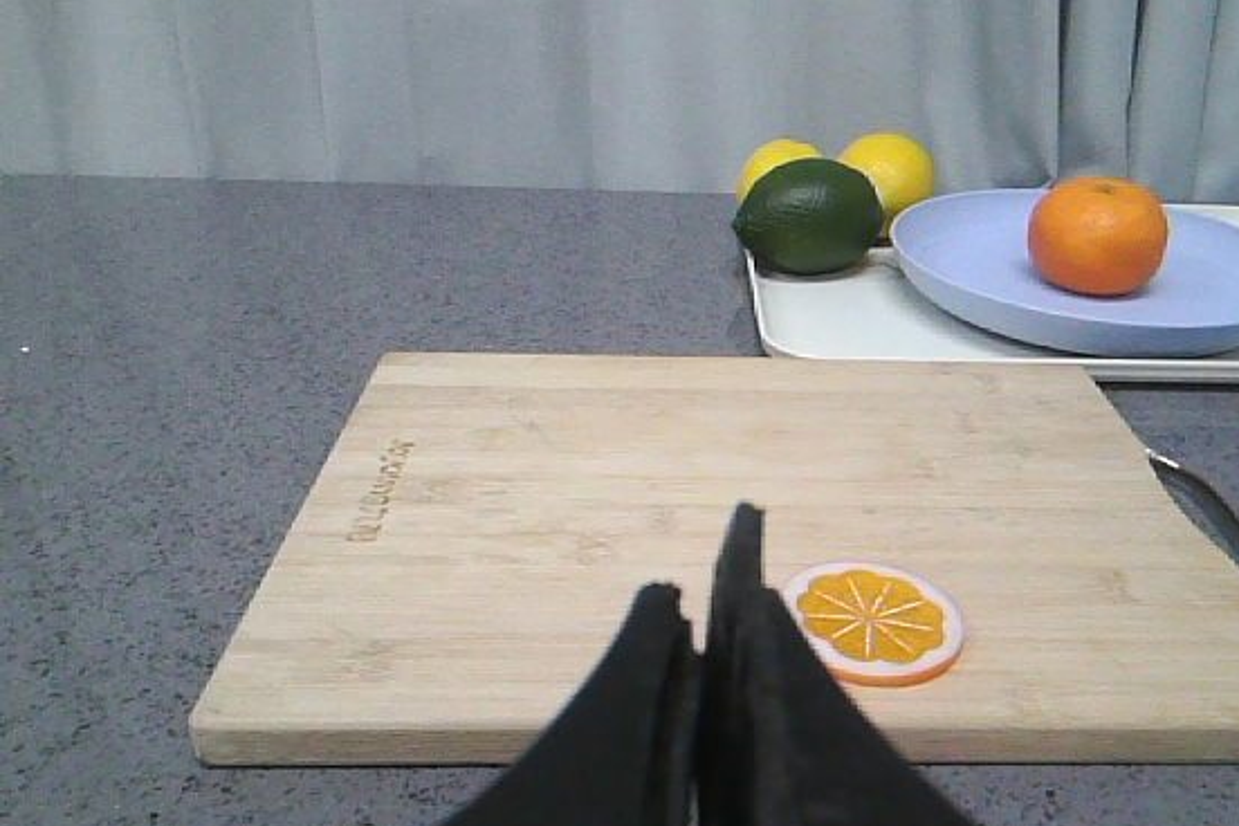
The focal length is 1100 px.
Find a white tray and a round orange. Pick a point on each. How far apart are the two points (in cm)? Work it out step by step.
White tray: pixel (865, 313), depth ~ 61.9 cm
Round orange: pixel (1100, 227), depth ~ 59.9 cm
Difference in the image plane ~ 13.2 cm
Depth difference = 61.9 - 59.9 = 2.0 cm
Total distance = sqrt(difference in the image plane**2 + depth difference**2) = sqrt(13.2**2 + 2.0**2) = 13.4 cm
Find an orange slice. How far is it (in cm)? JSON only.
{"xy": [880, 627], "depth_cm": 34.1}
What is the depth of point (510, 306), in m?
0.61
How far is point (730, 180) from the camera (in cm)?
82.0
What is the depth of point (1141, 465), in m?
0.45
